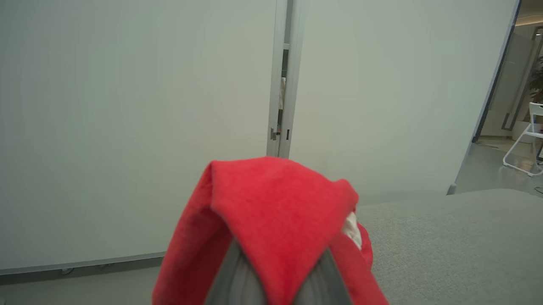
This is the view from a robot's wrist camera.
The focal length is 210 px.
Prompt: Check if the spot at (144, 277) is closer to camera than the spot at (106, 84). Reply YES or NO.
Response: NO

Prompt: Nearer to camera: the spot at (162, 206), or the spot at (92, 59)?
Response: spot at (92, 59)

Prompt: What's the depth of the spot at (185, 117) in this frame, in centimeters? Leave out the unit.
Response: 59.1

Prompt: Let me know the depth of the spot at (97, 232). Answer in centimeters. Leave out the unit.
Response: 61.3

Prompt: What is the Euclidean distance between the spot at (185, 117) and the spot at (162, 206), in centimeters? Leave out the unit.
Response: 29.1

